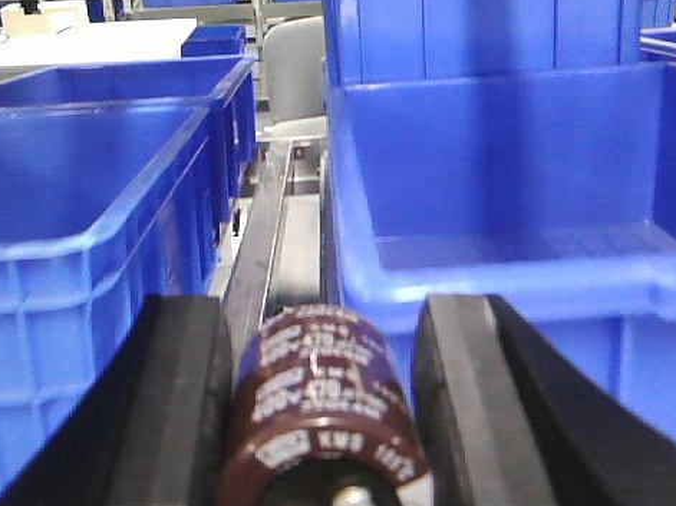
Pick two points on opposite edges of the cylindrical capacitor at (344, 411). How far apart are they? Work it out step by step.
True span ≈ 2.6 cm
Edges: (233, 411), (409, 411)
Span in pixels = 409 − 233 = 176 px
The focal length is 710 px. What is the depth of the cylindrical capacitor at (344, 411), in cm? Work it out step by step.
Distance = focal length × true span ÷ span in pixels = 710 × 2.6 ÷ 176 = 10.5 cm
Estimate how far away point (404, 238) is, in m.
0.71
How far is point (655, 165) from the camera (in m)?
0.69
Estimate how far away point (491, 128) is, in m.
0.69
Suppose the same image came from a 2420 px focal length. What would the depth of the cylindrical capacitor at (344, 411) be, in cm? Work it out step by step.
Distance = focal length × true span ÷ span in pixels = 2420 × 2.6 ÷ 176 = 35.8 cm
